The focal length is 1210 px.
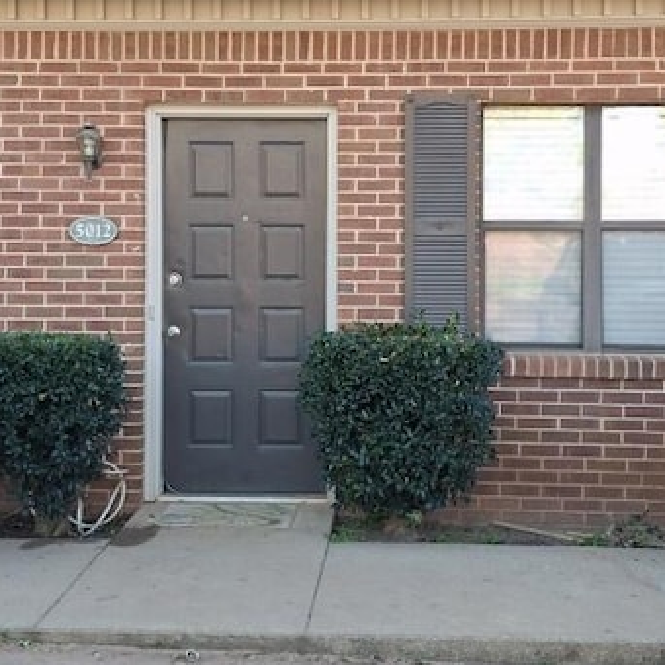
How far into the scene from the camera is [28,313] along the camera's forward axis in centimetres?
691

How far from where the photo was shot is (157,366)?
23.1 feet

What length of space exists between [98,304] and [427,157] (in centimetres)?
203

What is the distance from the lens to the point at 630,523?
22.0 feet

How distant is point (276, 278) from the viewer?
699cm

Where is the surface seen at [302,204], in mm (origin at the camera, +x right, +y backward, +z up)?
(-175, -6931, 739)

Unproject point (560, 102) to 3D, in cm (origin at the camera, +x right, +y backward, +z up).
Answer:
(127, -665, 128)

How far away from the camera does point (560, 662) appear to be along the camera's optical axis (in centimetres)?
498

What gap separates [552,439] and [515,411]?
25 cm

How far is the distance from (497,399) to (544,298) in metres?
0.65

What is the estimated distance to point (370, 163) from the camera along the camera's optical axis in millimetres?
6729

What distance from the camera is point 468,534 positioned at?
662cm

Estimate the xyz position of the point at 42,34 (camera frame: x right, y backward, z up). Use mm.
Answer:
(-1646, -6754, 1689)

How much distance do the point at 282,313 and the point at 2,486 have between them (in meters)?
1.85

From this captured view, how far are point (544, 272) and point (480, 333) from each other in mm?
503

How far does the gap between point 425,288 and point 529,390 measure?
31.6 inches

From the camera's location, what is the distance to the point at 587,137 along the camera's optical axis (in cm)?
671

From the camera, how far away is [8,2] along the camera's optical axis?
6.73 meters
